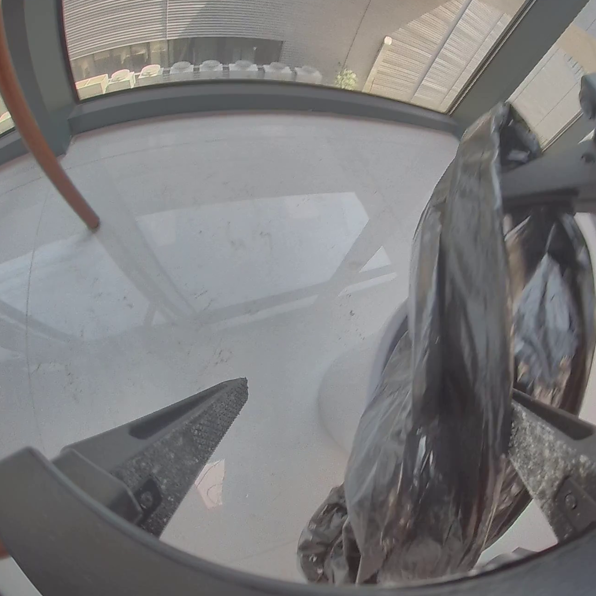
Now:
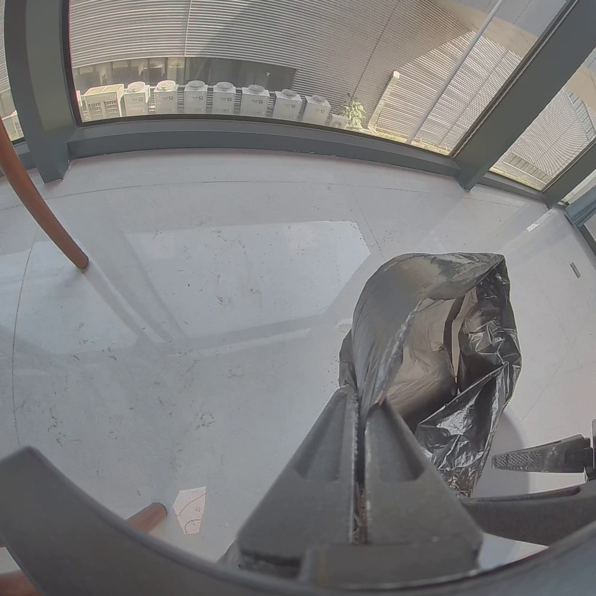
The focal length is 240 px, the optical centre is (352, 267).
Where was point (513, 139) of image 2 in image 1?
[509, 94]
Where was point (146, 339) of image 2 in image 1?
[158, 295]
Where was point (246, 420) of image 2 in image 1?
[262, 365]
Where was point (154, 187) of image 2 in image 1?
[155, 154]
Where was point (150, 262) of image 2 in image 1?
[157, 221]
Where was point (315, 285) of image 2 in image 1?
[322, 233]
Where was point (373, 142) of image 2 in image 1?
[370, 99]
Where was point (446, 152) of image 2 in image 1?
[444, 110]
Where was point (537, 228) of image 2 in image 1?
hidden
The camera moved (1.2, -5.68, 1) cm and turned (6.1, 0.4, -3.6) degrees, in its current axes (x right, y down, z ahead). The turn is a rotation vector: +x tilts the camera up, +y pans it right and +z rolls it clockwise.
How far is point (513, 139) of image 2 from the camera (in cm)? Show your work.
Same point in image 1: (509, 94)
Lens distortion: too large to triangulate
Depth: about 82.4 cm
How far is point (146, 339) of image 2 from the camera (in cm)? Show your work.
Same point in image 1: (158, 295)
Lens distortion: too large to triangulate
Depth: about 29.6 cm
